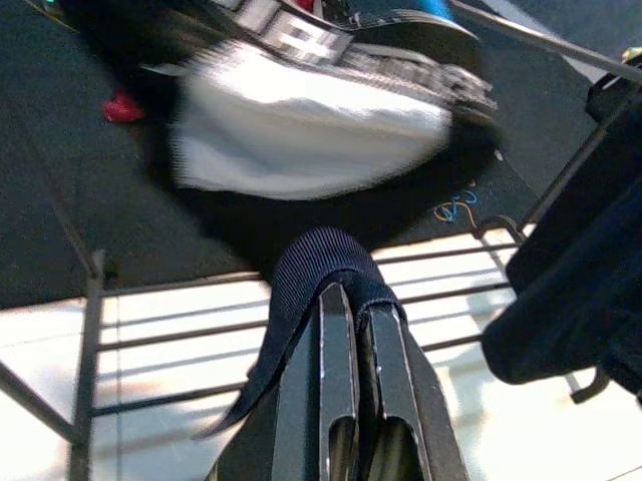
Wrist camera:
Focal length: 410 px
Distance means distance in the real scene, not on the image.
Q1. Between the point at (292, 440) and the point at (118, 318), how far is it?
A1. The direct distance between the point at (118, 318) and the point at (292, 440) works out to 898 millimetres.

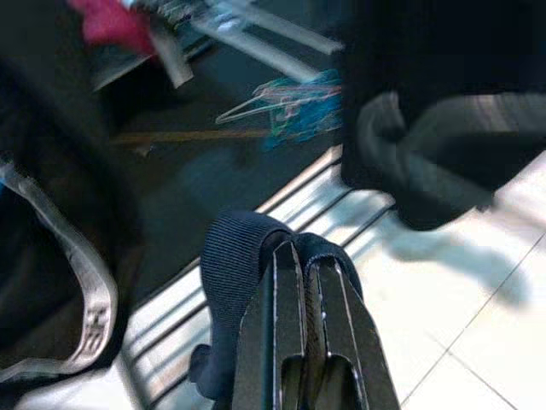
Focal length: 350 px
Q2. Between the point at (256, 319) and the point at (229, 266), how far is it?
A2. The direct distance between the point at (229, 266) and the point at (256, 319) works out to 55 millimetres.

